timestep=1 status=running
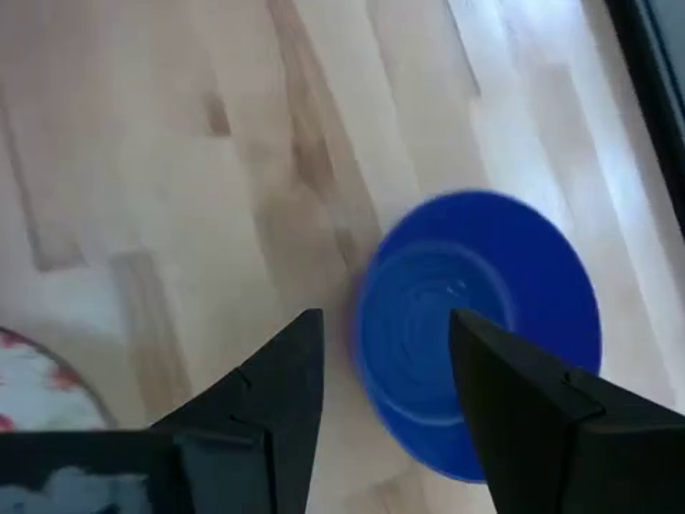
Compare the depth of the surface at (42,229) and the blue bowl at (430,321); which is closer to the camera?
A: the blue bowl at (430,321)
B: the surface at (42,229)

B

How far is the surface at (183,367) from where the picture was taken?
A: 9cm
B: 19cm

B

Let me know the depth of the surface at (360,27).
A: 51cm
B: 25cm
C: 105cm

B

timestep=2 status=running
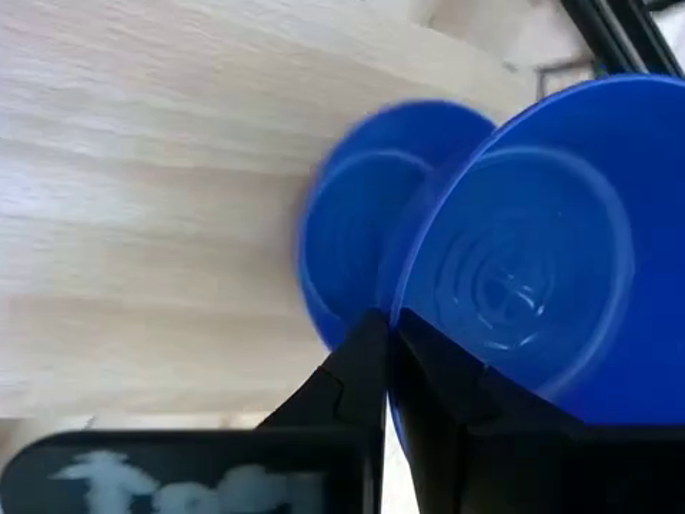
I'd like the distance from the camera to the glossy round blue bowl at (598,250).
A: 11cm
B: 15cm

B

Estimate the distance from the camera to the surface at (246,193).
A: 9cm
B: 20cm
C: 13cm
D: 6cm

B

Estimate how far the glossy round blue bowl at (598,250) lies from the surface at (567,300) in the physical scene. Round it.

2cm

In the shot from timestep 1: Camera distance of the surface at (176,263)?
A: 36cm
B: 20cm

B

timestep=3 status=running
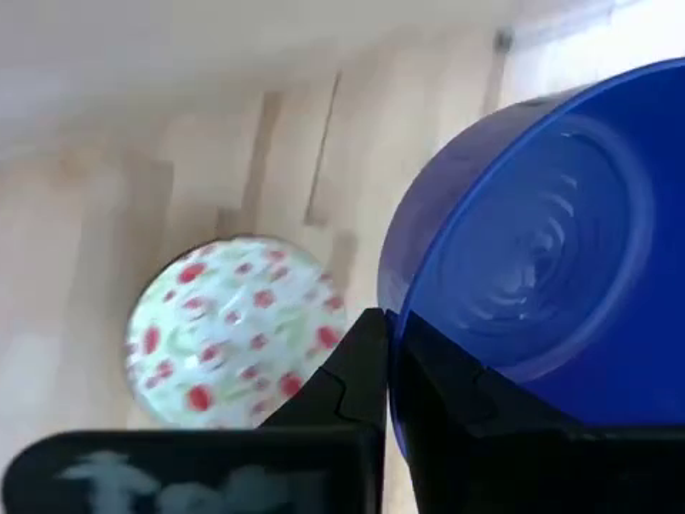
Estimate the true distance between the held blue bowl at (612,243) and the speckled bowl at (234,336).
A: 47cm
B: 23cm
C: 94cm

B

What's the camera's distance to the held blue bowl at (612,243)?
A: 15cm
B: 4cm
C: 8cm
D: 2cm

A

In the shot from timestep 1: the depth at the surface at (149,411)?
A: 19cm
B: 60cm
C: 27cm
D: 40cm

A

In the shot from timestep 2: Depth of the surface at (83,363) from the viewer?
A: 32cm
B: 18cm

B

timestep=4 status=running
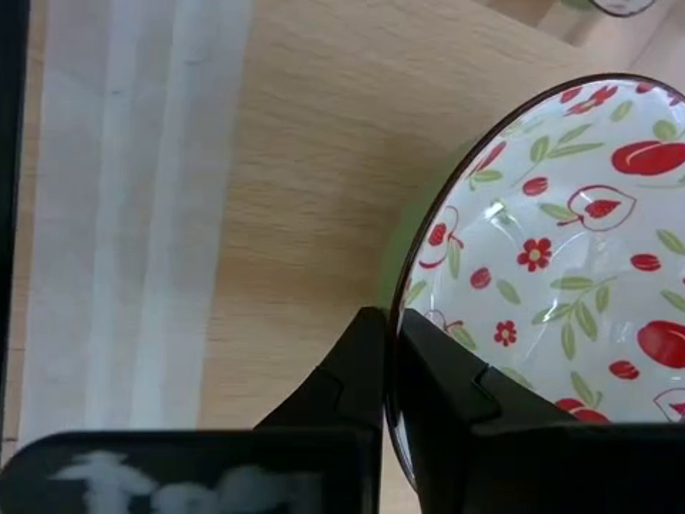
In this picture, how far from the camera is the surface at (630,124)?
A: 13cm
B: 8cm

A

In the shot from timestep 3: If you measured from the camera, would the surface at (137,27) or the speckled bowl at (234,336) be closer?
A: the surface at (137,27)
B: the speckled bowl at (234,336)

A

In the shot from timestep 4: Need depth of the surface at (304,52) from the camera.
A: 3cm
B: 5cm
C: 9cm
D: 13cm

D

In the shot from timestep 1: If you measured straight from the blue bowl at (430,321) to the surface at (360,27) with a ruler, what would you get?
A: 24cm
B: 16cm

B

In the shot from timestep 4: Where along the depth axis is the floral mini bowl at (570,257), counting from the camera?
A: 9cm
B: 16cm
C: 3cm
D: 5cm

B

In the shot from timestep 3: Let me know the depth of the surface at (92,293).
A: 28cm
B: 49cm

A

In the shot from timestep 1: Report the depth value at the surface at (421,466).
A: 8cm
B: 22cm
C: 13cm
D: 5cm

B

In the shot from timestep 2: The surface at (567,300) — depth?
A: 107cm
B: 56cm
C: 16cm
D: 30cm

C

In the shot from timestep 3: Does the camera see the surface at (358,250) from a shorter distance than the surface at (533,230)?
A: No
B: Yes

A

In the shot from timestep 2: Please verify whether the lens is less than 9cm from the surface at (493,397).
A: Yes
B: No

A

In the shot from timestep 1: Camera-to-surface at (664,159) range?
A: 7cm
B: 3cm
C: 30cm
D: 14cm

C

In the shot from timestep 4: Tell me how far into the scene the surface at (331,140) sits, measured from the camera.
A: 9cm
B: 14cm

B

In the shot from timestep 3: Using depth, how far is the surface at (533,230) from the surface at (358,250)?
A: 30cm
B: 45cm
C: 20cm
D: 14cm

C

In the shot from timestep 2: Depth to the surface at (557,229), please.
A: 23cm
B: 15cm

B

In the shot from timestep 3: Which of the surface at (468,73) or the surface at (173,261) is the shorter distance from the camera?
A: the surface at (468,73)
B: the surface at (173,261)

B

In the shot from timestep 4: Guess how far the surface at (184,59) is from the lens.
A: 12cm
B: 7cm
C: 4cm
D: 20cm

A

